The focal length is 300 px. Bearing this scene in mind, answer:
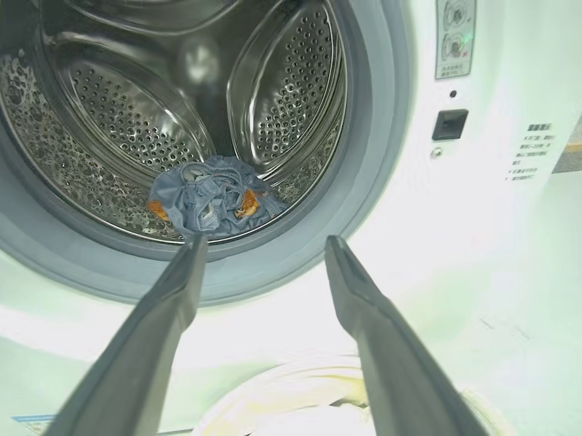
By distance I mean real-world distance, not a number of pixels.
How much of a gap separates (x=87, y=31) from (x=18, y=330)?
41.7 centimetres

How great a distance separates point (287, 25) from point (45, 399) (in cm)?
62.3

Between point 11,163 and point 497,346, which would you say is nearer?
point 11,163

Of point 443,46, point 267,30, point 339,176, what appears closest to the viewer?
point 443,46

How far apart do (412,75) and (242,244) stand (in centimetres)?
22.5

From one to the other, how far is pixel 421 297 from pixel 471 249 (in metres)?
0.075

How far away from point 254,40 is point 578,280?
861 millimetres

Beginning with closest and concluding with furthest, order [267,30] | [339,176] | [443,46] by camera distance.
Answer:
[443,46] < [339,176] < [267,30]

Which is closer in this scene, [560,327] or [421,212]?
[421,212]

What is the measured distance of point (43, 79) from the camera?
16.47 inches

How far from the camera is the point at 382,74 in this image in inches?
7.13

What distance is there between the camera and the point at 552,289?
676 mm

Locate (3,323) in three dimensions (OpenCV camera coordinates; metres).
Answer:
(-0.277, 0.102, 0.265)

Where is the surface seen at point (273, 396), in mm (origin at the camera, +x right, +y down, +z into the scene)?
(-22, 218, 366)

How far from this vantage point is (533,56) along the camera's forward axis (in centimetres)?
17.8

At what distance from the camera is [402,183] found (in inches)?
9.60

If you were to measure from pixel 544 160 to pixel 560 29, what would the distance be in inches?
3.81

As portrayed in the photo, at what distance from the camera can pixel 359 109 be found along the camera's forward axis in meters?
0.209

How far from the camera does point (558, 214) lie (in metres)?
0.870

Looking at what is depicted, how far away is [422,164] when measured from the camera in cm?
23.5

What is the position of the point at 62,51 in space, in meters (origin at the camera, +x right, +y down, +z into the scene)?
(-0.352, -0.256, 0.421)

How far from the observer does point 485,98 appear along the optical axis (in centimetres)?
20.5

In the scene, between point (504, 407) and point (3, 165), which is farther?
point (504, 407)
